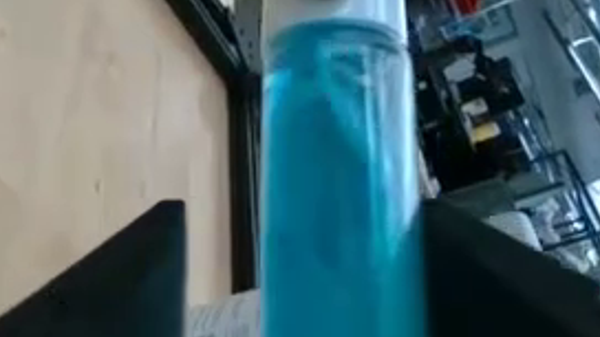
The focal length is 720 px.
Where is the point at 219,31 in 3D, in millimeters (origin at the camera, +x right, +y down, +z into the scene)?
(-78, -131, 671)

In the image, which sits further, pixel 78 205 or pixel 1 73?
pixel 78 205

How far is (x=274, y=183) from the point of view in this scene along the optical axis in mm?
93

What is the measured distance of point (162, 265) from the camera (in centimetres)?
8.3

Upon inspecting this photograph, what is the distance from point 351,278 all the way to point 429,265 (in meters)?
0.017

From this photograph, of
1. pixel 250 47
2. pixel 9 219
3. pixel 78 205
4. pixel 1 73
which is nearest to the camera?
pixel 9 219

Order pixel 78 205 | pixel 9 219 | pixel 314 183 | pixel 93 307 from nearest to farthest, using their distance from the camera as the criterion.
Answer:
pixel 93 307, pixel 314 183, pixel 9 219, pixel 78 205

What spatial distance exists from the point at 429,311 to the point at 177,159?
44.3 centimetres

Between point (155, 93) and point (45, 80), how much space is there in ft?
0.480

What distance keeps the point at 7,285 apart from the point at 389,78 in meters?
0.260

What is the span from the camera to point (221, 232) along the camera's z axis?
0.561 metres

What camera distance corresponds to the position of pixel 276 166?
94 millimetres

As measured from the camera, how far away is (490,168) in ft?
15.479

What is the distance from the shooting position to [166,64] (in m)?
0.568

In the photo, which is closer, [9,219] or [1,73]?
[9,219]

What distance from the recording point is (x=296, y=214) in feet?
0.296

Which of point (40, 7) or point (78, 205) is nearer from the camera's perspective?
point (78, 205)

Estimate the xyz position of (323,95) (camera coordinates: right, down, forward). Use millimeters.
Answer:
(3, -10, 95)

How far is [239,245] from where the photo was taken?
1.887ft

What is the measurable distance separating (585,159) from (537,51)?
2.601ft

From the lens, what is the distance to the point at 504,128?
4.734 m

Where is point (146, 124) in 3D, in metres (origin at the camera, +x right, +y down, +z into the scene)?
(-0.109, -0.031, 0.495)
